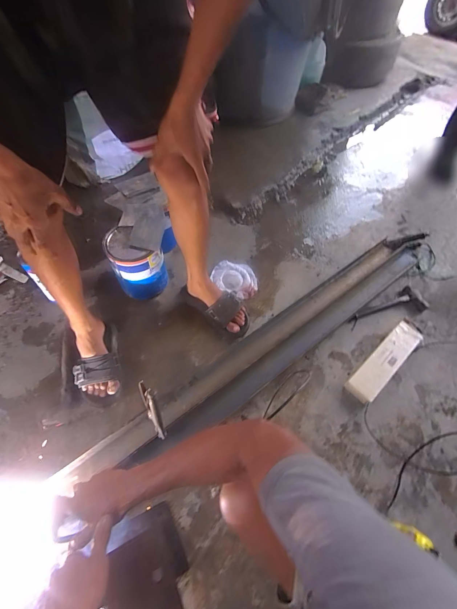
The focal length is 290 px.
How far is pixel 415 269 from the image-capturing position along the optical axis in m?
1.096

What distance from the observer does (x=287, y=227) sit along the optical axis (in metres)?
1.214

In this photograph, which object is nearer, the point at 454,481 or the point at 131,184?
the point at 454,481

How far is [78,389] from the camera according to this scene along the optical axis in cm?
80.6

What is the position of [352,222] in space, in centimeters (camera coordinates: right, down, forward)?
(53.4, -35.3, 124.7)

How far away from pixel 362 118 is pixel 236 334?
1.552 metres

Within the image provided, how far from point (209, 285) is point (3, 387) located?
0.650m

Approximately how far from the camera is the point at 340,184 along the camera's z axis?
4.545 feet

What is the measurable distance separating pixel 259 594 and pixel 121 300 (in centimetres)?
88.1

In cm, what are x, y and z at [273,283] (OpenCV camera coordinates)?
(16.4, -7.6, 106.1)

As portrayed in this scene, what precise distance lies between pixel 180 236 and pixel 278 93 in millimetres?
1294

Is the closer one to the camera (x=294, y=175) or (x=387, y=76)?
(x=294, y=175)

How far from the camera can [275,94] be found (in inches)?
61.06

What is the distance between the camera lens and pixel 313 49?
157.3cm

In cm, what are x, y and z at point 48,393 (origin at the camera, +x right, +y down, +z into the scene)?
(-49.5, 24.5, 80.1)

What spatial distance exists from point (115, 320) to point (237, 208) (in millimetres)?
700

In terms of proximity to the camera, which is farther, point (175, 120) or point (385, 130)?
point (385, 130)

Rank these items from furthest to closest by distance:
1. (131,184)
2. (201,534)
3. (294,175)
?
1. (294,175)
2. (131,184)
3. (201,534)

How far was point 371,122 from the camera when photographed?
1689mm

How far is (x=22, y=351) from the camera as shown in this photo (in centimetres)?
87.1

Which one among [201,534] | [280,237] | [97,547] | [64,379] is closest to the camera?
[97,547]

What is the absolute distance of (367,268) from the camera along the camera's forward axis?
3.554 ft

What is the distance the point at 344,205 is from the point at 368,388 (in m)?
0.839
